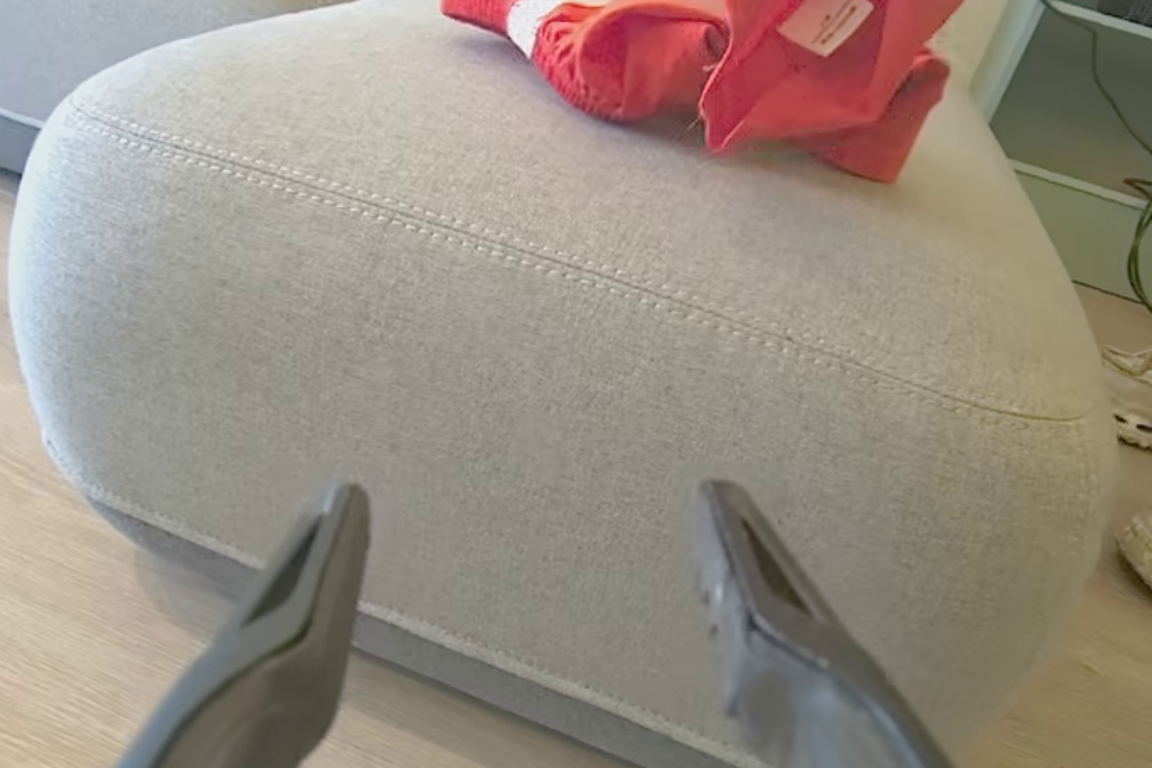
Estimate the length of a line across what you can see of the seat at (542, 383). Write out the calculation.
Physical size ≈ 54.1 cm
Edges: (8, 276), (1110, 497)
Size in the image = √((1110 − 8)² + (497 − 276)²) = 1124 px
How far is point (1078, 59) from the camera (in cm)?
130.2
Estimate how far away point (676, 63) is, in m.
0.371
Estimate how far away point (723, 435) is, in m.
0.346
